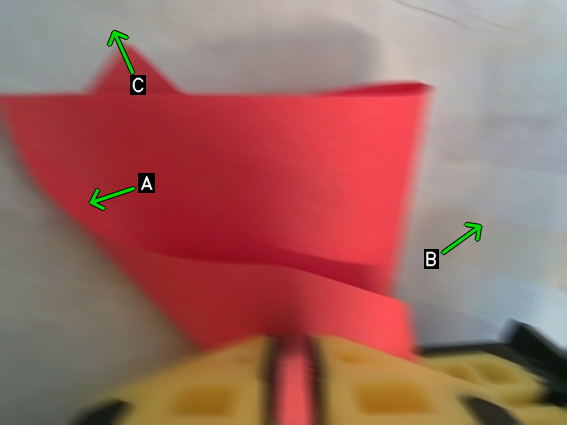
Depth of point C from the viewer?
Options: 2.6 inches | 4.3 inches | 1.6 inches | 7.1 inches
2.6 inches
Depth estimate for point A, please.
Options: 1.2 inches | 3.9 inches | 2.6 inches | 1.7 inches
2.6 inches
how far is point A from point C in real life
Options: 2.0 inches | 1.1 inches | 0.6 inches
1.1 inches
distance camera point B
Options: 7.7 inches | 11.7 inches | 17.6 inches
7.7 inches
